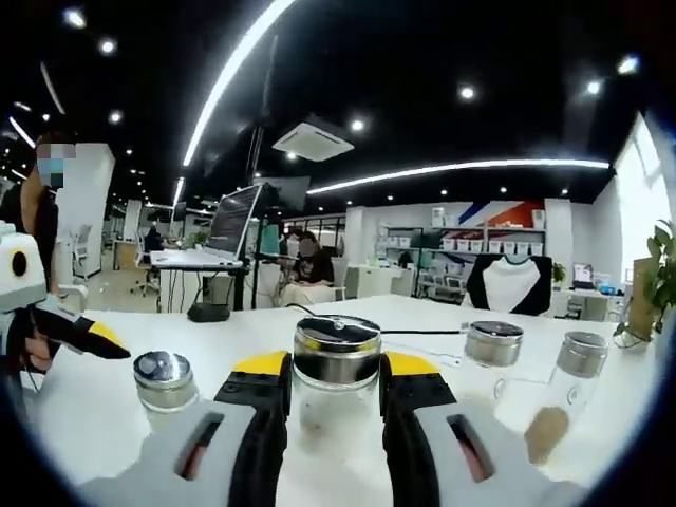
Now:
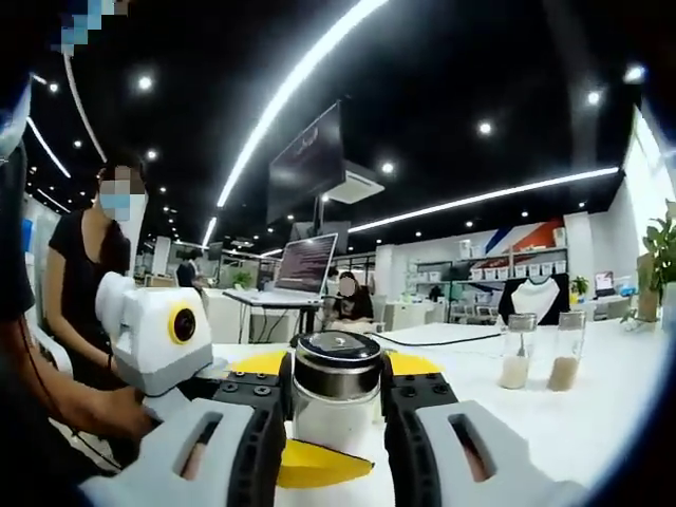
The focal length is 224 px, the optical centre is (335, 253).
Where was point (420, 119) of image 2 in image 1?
[398, 78]
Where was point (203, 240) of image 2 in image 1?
[173, 201]
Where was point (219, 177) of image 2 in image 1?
[183, 137]
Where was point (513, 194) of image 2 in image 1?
[493, 168]
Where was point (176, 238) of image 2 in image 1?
[147, 200]
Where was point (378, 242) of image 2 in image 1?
[349, 203]
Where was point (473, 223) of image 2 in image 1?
[448, 192]
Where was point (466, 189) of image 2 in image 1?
[443, 156]
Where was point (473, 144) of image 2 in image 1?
[454, 111]
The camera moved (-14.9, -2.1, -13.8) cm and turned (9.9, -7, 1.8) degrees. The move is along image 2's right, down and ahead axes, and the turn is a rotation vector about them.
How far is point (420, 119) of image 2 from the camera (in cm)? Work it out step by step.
Same point in image 1: (398, 78)
Lens distortion: too large to triangulate
Depth ~ 220.2 cm
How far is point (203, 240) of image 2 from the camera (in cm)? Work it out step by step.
Same point in image 1: (173, 201)
Lens distortion: too large to triangulate
Depth ~ 543.2 cm
